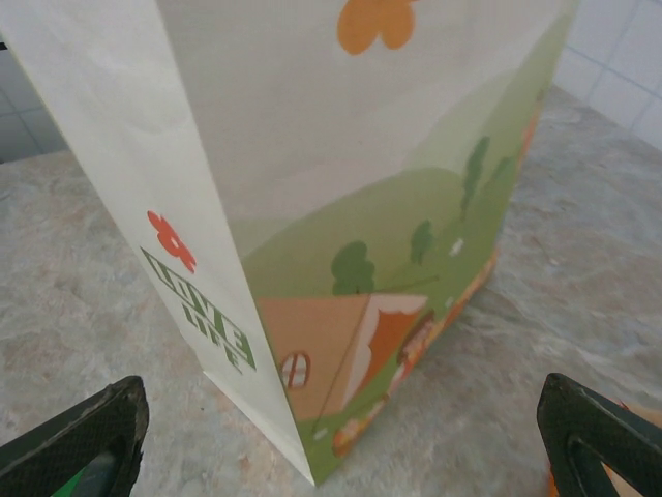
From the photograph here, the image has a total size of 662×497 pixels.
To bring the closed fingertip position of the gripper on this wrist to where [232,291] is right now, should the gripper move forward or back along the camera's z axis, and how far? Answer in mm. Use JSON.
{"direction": "forward", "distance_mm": 21}

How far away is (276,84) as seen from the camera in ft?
0.254

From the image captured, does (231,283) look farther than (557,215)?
No

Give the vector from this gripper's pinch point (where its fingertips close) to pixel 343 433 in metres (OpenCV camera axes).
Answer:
(0.003, 0.060, 0.113)

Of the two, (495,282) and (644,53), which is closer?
(495,282)

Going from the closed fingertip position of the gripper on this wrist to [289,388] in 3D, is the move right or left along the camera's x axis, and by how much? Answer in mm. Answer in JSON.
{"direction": "left", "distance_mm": 18}

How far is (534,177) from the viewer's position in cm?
41.1

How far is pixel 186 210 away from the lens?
0.102 m

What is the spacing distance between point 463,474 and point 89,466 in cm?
21.3

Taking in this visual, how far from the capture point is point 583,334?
0.288 m

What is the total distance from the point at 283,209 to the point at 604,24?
1.856 ft

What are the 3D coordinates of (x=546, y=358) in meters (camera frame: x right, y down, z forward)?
(0.146, 0.076, 0.277)

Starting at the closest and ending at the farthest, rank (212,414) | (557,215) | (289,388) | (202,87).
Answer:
1. (202,87)
2. (289,388)
3. (212,414)
4. (557,215)

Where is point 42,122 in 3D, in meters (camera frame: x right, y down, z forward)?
(-0.373, -0.161, 0.511)

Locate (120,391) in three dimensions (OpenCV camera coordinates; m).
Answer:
(-0.045, 0.030, 0.084)

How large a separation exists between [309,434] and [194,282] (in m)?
0.089

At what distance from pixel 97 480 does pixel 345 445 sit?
0.542 ft

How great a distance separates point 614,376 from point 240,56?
0.306 meters

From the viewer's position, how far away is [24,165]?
46.6 cm

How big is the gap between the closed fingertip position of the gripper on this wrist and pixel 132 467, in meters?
0.049

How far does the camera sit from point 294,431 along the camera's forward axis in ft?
0.572

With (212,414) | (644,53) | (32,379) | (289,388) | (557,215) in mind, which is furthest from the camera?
(644,53)

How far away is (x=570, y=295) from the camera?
0.312 meters

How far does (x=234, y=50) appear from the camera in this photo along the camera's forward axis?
69 mm

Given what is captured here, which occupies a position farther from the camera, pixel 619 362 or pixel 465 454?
pixel 619 362

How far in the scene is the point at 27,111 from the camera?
496 mm

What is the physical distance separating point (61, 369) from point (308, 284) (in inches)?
10.39
